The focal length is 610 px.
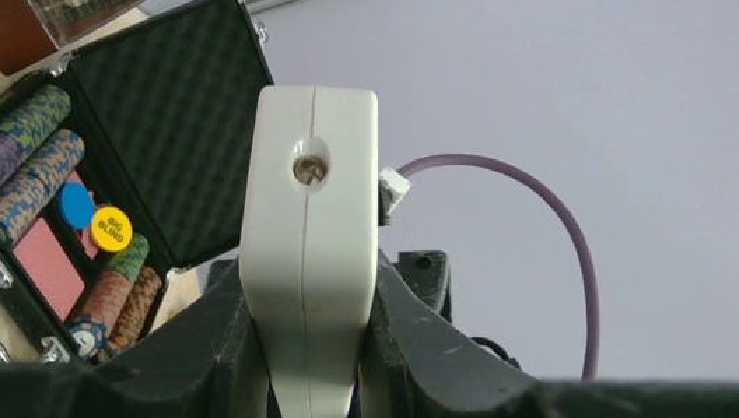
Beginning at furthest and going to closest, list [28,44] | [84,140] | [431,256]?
[84,140], [28,44], [431,256]

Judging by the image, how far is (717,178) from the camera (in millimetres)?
875

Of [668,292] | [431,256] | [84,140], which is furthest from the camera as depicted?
[668,292]

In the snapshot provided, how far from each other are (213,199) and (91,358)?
0.241 meters

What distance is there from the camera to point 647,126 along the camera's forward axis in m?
0.896

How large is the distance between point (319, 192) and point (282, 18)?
97.4 cm

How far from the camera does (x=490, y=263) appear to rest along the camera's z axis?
2.989 ft

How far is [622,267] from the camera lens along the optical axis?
0.883 meters

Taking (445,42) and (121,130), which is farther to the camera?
(445,42)

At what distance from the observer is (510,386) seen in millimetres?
83

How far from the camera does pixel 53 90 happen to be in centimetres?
57.5

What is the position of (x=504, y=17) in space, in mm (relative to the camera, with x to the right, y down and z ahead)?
(206, -297, 944)

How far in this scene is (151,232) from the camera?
71.2cm

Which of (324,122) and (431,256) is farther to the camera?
(431,256)

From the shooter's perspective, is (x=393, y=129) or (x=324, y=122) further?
(x=393, y=129)

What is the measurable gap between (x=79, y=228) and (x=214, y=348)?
0.582 m

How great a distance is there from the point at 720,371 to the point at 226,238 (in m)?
0.675

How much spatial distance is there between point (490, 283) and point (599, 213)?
0.599 feet

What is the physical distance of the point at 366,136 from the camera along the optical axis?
98mm

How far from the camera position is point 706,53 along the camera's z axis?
35.17 inches

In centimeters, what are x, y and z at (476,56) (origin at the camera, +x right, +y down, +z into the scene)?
(16.3, -23.7, 94.5)

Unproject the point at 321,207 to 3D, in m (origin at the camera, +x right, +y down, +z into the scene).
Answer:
(-0.008, 0.000, 0.094)

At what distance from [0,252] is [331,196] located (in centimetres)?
47.5
